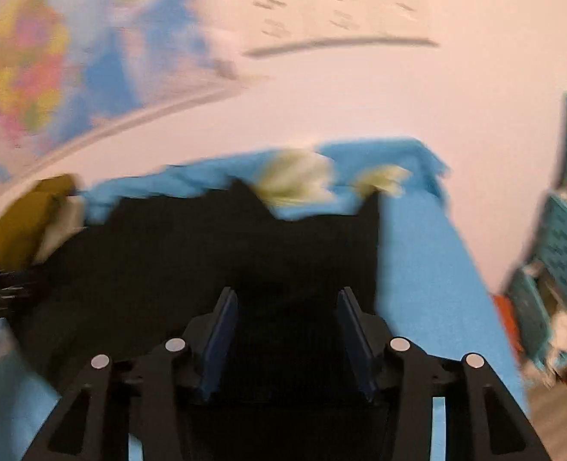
Q: distance from camera to pixel column 476, row 187?
A: 39.2 centimetres
Q: what depth is the bed at column 425, row 277 at
A: 20.4 centimetres
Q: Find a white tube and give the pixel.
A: I don't see any white tube in this image.
Q: pixel column 423, row 221 vs pixel column 426, row 187, which is further away
A: Pixel column 426, row 187
